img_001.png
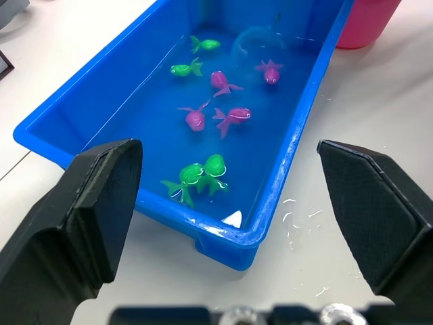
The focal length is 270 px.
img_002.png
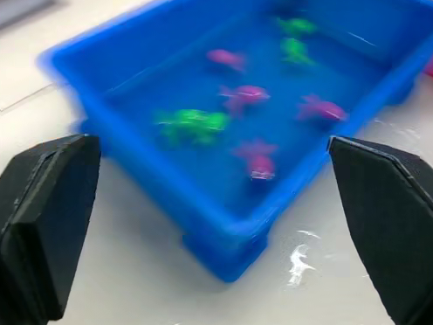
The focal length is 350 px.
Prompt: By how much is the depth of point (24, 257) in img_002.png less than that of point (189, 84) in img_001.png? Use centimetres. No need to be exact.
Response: 24 cm

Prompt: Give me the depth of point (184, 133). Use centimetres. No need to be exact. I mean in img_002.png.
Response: 26 cm

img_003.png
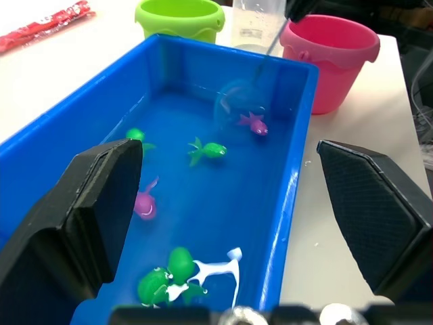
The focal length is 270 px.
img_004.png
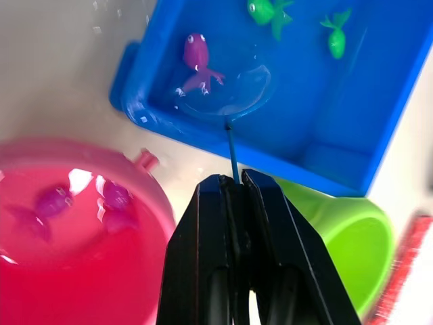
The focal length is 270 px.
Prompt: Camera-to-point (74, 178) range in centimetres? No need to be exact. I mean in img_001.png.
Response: 6 cm

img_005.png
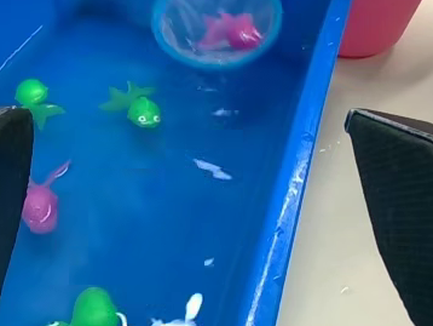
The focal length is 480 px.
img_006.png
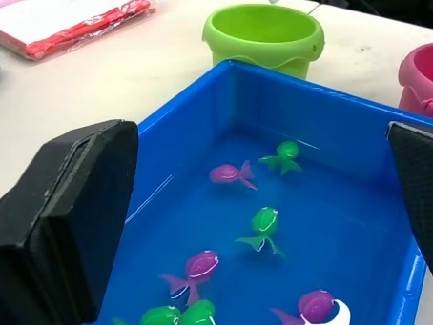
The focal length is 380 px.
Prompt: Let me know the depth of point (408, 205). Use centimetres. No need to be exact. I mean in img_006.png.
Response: 9 cm

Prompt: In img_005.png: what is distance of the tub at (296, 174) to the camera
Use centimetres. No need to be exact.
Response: 17 cm

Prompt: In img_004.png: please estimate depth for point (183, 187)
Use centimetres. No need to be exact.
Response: 20 cm

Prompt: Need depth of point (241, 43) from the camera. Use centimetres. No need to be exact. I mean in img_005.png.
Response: 27 cm

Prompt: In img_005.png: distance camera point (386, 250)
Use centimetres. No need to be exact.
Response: 9 cm

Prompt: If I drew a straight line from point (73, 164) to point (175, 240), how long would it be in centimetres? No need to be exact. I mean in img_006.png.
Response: 20 cm

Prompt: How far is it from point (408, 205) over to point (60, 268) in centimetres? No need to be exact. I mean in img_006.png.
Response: 7 cm

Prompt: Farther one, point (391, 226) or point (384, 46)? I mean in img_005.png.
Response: point (384, 46)

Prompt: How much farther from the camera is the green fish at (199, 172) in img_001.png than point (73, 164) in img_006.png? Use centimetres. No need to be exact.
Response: 15 cm

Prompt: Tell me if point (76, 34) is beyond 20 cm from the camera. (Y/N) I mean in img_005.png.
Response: Y

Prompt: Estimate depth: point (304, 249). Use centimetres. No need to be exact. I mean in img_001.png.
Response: 21 cm

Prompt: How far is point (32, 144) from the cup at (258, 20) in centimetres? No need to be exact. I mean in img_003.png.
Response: 33 cm

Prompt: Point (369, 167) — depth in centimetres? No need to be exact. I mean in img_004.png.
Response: 20 cm

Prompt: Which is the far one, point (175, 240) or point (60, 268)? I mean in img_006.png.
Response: point (175, 240)

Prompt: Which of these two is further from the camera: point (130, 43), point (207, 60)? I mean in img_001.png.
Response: point (207, 60)

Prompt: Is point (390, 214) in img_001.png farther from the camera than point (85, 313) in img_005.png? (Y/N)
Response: N

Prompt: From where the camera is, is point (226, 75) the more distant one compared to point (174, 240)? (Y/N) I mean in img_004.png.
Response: Y

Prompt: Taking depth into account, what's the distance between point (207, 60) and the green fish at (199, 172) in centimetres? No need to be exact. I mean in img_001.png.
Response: 16 cm

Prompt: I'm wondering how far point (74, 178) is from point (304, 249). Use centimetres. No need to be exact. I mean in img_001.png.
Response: 19 cm

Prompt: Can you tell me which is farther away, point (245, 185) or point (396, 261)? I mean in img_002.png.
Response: point (245, 185)

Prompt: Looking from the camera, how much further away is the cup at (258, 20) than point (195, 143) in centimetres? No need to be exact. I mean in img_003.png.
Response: 10 cm

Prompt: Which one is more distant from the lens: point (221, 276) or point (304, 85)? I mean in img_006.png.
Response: point (304, 85)

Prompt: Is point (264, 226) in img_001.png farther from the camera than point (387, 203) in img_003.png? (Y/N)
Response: Y

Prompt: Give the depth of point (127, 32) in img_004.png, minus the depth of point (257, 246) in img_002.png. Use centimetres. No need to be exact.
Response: -6 cm

